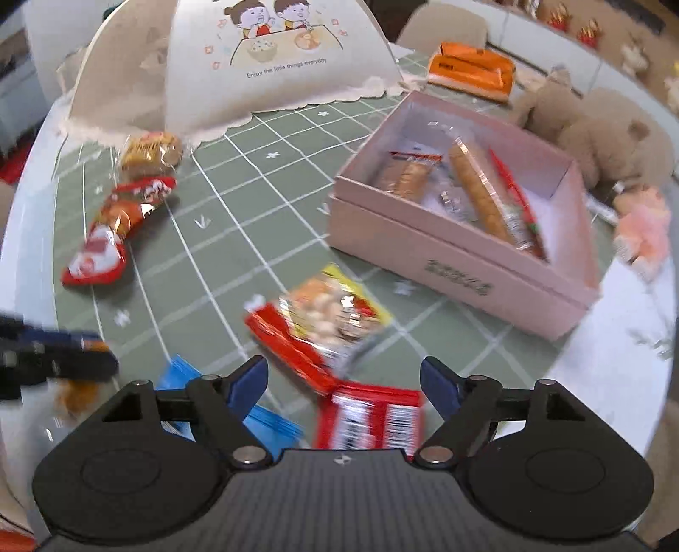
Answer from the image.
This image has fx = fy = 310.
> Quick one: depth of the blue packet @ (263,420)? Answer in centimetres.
16.8
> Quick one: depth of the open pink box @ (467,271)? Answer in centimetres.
20.2
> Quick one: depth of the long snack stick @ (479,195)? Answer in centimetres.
25.7
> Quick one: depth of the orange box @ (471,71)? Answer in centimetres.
42.7
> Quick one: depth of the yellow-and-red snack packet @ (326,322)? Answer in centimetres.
19.3
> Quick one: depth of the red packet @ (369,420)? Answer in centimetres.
17.3
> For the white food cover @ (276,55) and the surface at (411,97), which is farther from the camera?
white food cover @ (276,55)
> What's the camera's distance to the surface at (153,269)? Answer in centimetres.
22.7
